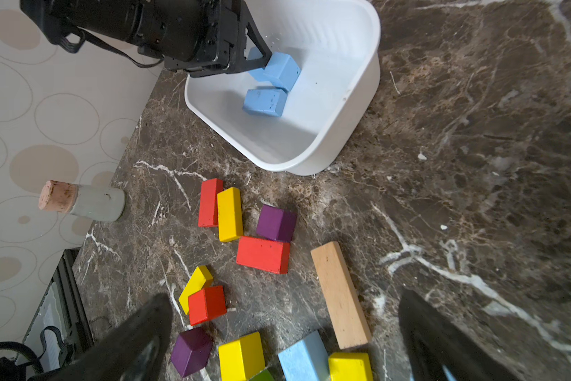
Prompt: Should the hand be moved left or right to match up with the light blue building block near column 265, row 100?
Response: left

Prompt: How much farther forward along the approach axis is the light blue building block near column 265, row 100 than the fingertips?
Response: ~0.245 m

